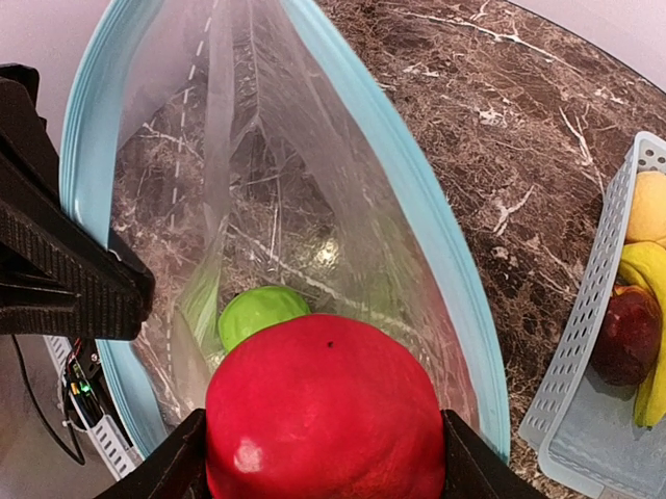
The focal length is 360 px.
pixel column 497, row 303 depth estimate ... 28.5 centimetres.
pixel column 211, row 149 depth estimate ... 41.7 centimetres.
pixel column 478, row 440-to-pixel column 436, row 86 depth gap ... 30.2 centimetres.
